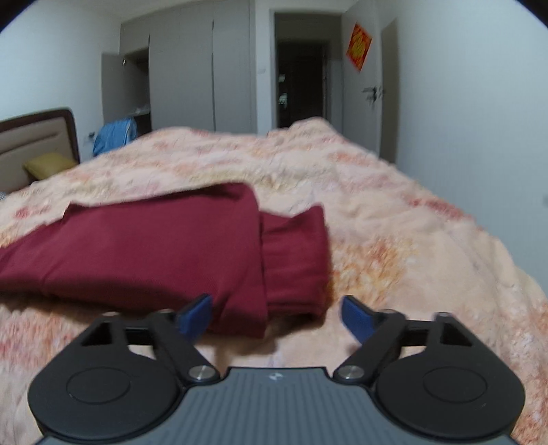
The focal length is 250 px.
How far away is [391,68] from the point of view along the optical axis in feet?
6.366

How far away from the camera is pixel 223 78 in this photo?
2.387 metres

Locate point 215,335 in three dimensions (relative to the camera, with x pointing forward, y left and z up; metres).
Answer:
(0.168, 0.044, -0.069)

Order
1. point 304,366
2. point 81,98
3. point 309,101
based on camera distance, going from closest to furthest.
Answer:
1. point 304,366
2. point 81,98
3. point 309,101

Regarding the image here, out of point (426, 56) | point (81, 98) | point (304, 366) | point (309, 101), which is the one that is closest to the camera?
point (304, 366)

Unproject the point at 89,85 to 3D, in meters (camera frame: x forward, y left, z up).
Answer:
(1.824, 2.078, 1.698)

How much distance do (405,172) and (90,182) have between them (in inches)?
93.14

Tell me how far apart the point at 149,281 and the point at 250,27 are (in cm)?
307.6

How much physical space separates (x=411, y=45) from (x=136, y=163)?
2336mm

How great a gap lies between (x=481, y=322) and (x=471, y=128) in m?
1.629

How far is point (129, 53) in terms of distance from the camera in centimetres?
217.7

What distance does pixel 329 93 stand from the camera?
11.777 ft

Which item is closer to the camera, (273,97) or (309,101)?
(273,97)

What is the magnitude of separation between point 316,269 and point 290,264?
0.071 ft

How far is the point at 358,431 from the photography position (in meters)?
0.037

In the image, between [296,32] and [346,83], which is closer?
[346,83]

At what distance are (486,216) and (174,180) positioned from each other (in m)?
1.589

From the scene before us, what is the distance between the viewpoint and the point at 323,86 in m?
3.689

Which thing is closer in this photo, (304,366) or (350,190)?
(304,366)

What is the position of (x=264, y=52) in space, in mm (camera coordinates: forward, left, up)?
(2256, 147, 2060)

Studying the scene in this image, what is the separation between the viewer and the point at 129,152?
1.273 m

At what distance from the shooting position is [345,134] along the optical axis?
2.702 meters

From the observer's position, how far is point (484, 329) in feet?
0.430
